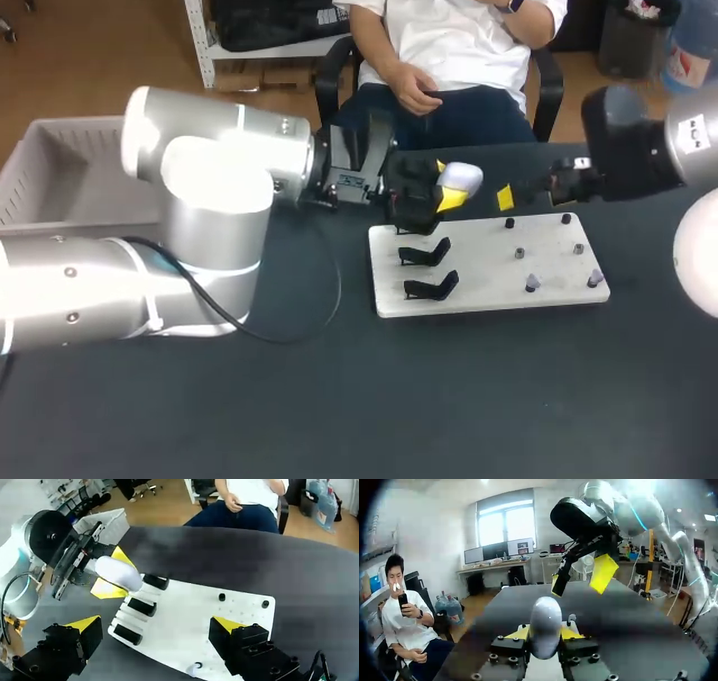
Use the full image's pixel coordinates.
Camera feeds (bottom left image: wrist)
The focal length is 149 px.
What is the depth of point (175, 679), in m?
0.189
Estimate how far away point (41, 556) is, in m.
0.152
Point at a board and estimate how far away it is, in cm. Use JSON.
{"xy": [175, 617], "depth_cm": 25.5}
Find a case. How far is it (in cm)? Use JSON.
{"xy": [117, 574], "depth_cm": 14.5}
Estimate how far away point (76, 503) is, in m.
3.260
